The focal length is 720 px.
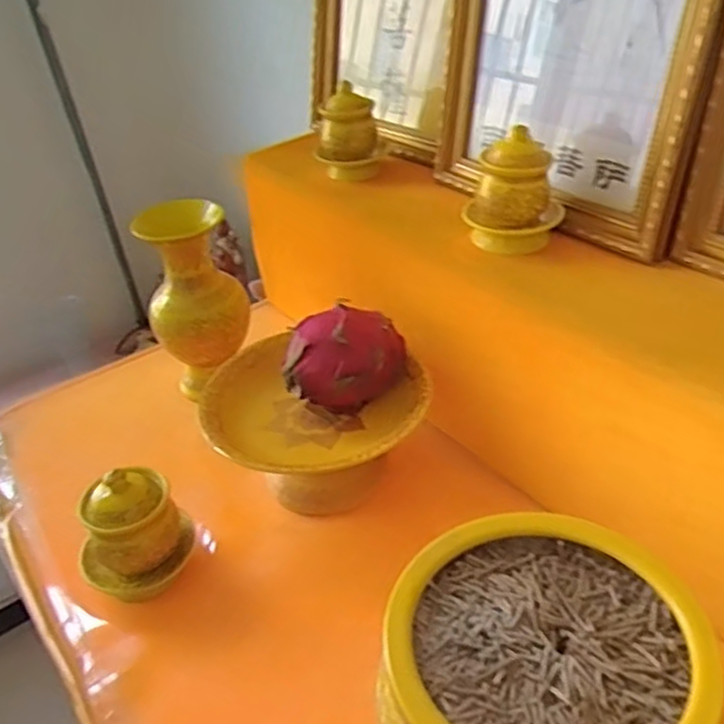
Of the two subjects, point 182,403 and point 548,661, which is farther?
point 182,403

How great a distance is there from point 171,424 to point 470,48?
1.662 feet

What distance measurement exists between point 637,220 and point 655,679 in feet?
1.128

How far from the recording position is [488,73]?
2.783 feet

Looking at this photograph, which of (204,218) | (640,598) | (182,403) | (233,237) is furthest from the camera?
(233,237)

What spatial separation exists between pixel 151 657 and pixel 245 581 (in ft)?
0.298

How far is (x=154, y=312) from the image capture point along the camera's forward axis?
0.768m

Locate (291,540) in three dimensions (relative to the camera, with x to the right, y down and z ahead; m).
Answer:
(-0.062, 0.156, 0.633)

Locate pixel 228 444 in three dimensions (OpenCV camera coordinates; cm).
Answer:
(-11.6, 7.1, 62.5)

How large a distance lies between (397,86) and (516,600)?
24.88 inches

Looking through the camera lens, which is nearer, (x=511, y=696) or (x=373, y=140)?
(x=511, y=696)

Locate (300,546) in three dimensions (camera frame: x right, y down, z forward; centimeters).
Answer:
(-5.4, 16.0, 62.8)

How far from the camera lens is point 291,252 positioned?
0.888m

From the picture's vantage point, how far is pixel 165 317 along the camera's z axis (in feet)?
2.502

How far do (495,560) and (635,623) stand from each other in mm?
87

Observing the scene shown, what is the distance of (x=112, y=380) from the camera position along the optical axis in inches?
31.98

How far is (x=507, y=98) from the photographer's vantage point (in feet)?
2.884

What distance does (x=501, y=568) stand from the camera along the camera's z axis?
0.456 meters

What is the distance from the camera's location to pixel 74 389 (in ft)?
2.641

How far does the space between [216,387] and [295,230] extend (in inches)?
10.59

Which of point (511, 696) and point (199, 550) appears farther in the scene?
point (199, 550)

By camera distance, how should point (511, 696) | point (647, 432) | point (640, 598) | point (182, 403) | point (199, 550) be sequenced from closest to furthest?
1. point (511, 696)
2. point (640, 598)
3. point (647, 432)
4. point (199, 550)
5. point (182, 403)

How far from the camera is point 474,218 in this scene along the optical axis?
630mm
